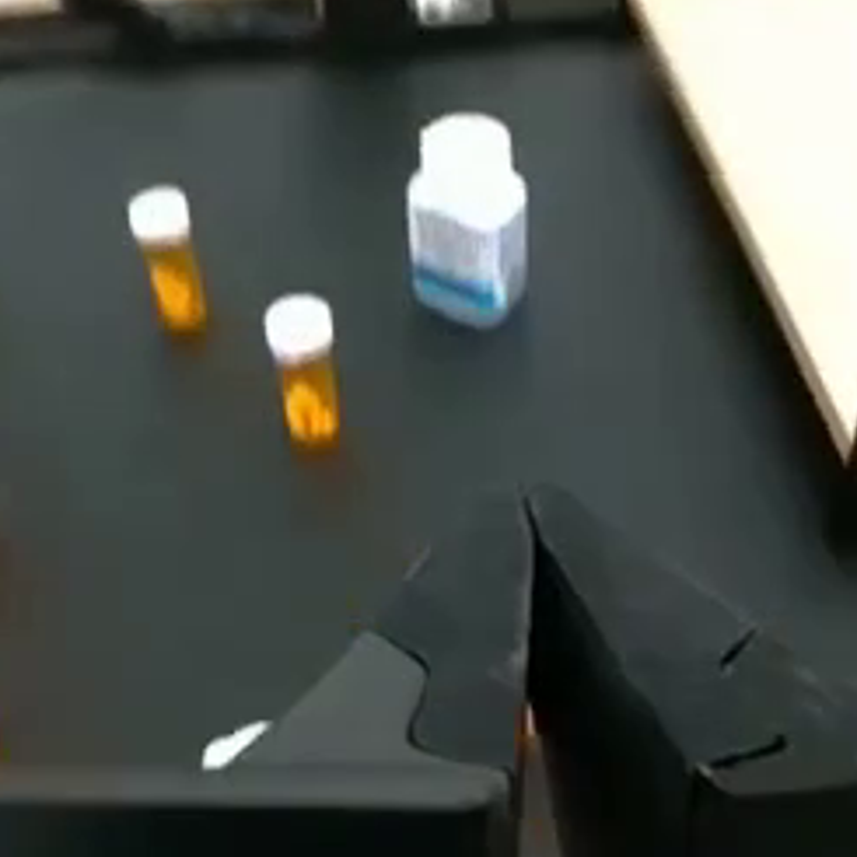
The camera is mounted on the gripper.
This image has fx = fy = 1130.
If a marble started at the white ribbed cap near (299, 323) and rolled straight toward the right edge of the photo, would it cross the photo's centre line?
A: no
B: yes
B: yes
Scanning the photo from the right edge inward, does the white medicine bottle near (466, 190) show up later than the white ribbed cap near (299, 323)?
A: no
B: yes
A: no
Starting a slow upward pan at the bottom of the picture, which would a viewer see before the other: the white ribbed cap near (299, 323) or the white medicine bottle near (466, 190)?
A: the white ribbed cap
B: the white medicine bottle
A: the white ribbed cap
